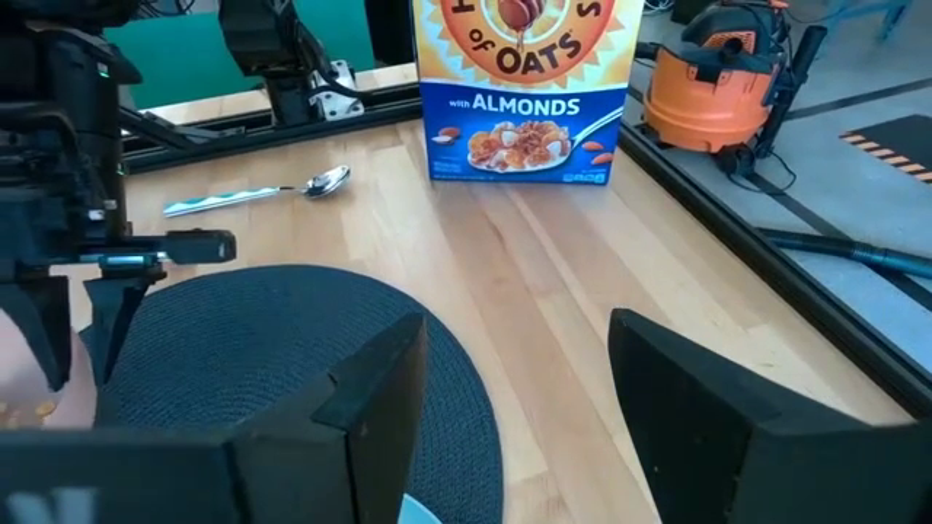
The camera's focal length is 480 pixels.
How much higher or lower than the tool line is the box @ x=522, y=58, as seen by the wrist camera, in mm? Use a full sentence.
In the gripper's frame, the box's up/down displacement from the approach line is 72 mm up.
In this picture, the box is left of the gripper or right? Use a full sentence.
Horizontally, the box is offset from the gripper to the right.
From the tips of the fingers, how far is it to the metal spoon @ x=331, y=179, in mm? Use a full sentence.
The metal spoon @ x=331, y=179 sits 449 mm from the gripper's fingertips.
